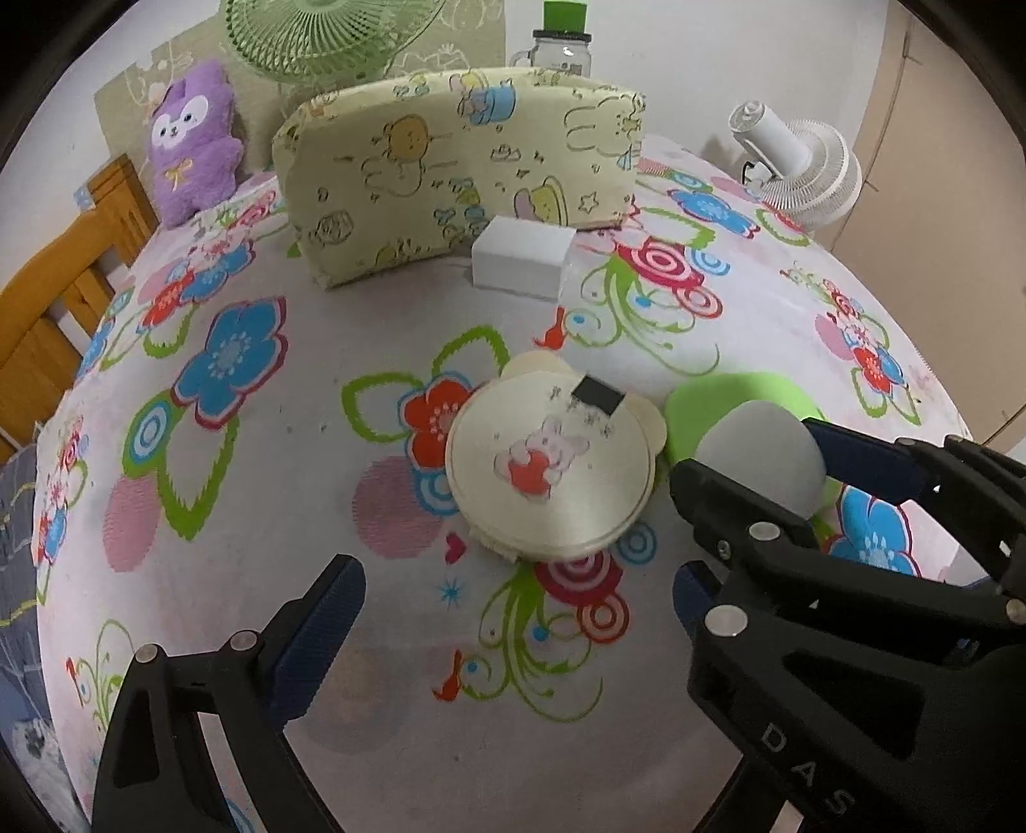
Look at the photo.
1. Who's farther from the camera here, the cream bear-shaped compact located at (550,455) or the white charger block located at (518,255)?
white charger block
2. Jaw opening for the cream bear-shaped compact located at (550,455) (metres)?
0.073
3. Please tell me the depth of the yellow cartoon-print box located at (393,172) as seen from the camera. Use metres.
0.147
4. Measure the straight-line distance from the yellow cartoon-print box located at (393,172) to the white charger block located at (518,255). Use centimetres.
7.6
